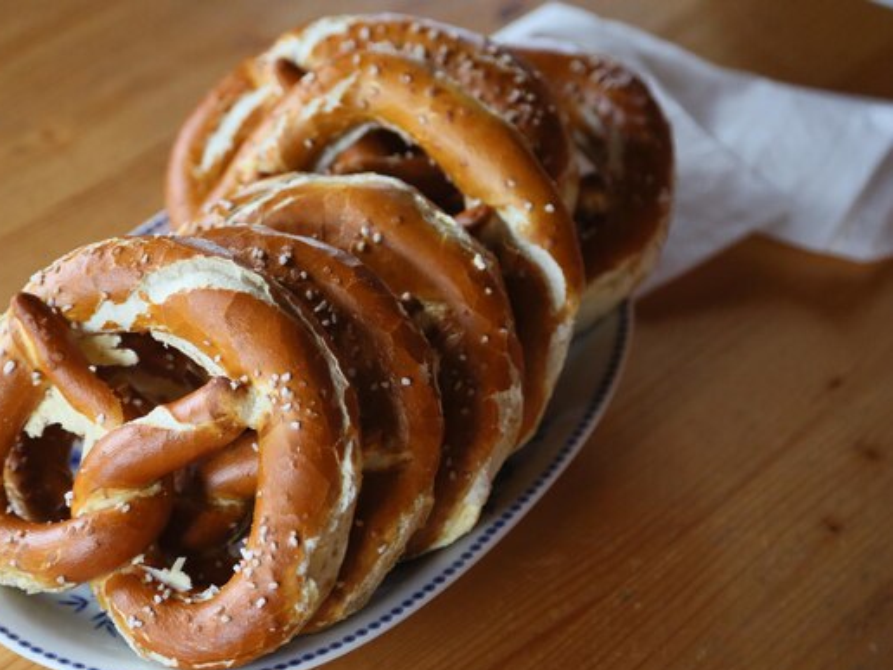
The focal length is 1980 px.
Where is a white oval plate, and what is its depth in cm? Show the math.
Location: (391, 605)
Opposite edges: (18, 651), (610, 397)
Apparent size = sqrt((610 - 18)^2 + (651 - 397)^2) = 644 px
Actual size: about 22.2 cm
Depth = focal length * actual size / apparent size = 1980 * 22.2 / 644 = 68.3 cm
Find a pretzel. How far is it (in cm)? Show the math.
Location: (158, 445)
Opposite edges: (2, 317), (331, 587)
Apparent size = sqrt((331 - 2)^2 + (587 - 317)^2) = 426 px
Actual size: about 13.9 cm
Depth = focal length * actual size / apparent size = 1980 * 13.9 / 426 = 64.6 cm
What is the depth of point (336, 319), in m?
0.661
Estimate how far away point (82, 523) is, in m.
0.645
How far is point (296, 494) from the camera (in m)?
0.629
